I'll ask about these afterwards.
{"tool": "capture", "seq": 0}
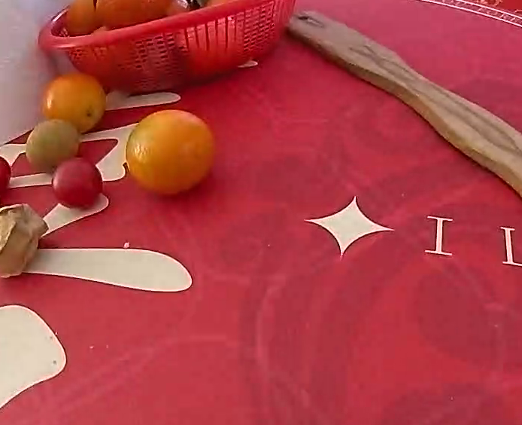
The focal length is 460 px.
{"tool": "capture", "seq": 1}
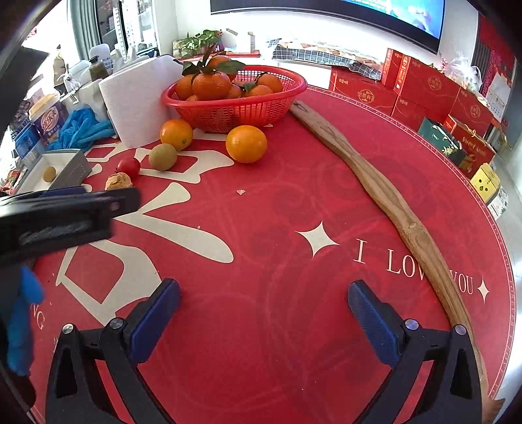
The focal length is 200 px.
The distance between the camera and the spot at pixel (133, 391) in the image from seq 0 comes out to 12.3cm.
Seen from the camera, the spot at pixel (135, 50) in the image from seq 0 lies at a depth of 21.6cm.
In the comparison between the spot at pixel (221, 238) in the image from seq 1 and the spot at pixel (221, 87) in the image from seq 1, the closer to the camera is the spot at pixel (221, 238) in the image from seq 1.
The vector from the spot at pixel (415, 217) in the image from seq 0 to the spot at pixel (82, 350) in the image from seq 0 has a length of 12.0cm.
